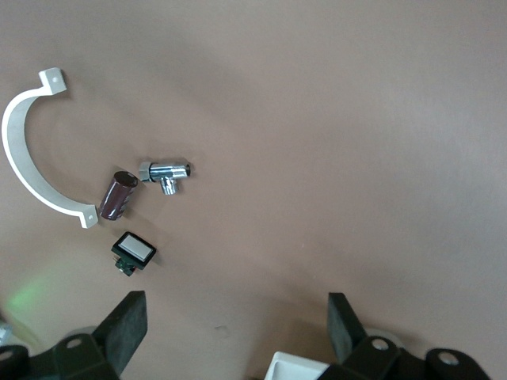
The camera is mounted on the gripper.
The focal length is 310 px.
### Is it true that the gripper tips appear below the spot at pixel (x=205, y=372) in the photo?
No.

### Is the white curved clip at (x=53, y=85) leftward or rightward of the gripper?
I'm going with left.

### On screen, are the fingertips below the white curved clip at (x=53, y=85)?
Yes.

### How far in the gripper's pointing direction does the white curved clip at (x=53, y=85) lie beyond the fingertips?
I'd say 7.5in.

